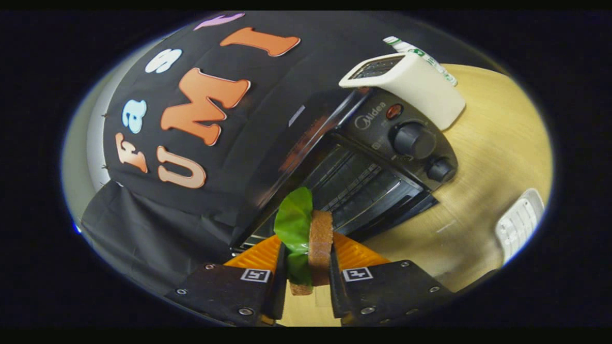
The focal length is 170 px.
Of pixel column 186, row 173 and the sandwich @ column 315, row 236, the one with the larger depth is pixel column 186, row 173.
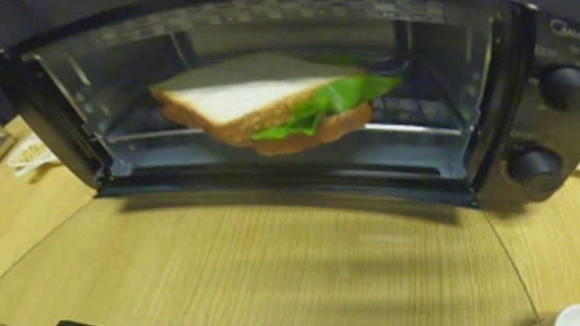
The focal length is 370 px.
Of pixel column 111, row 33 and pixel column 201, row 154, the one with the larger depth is pixel column 201, row 154.
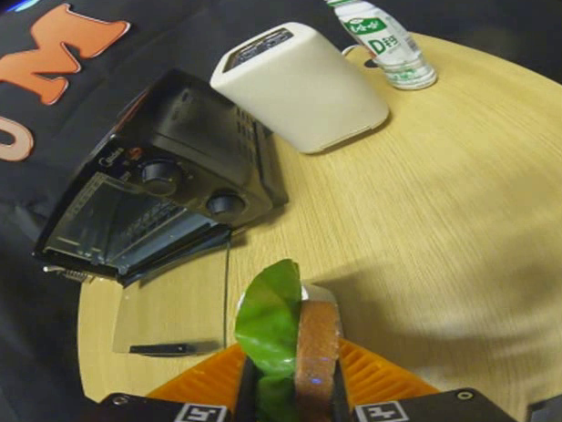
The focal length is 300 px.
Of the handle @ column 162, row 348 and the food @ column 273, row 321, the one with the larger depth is the handle.
